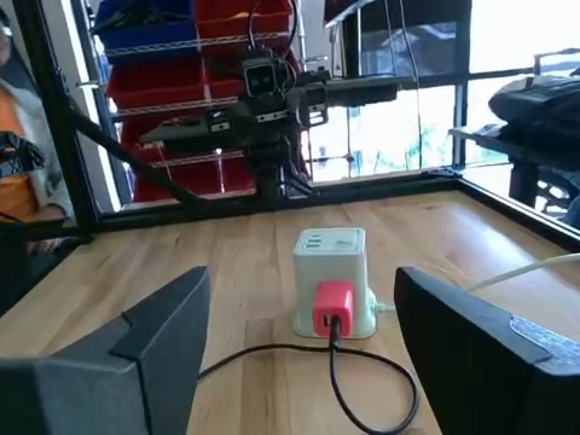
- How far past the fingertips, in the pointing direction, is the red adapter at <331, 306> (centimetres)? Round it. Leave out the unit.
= 19
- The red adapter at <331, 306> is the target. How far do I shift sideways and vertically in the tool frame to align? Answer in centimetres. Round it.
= 4 to the right, 13 down
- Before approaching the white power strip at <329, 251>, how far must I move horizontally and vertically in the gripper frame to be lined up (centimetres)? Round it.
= 4 to the right, 10 down
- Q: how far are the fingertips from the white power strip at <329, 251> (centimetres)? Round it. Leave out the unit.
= 26
